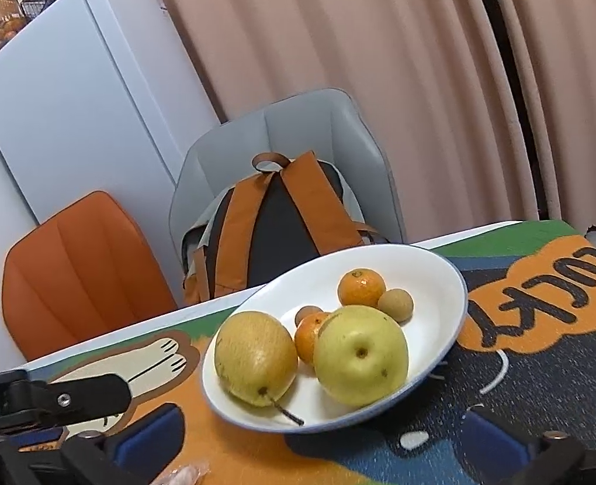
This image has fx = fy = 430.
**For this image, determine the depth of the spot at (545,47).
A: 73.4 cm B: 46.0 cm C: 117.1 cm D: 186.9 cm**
C

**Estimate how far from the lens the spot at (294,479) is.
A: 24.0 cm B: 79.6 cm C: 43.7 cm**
A

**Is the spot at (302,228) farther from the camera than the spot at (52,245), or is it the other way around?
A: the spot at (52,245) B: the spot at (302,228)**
A

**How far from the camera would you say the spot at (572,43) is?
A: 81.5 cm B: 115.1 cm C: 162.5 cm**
B

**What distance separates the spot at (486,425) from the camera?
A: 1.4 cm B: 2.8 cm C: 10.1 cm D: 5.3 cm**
C

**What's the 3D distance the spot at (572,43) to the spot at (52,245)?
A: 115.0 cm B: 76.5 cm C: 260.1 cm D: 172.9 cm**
D

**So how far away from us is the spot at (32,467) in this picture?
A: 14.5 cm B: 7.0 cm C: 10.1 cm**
B

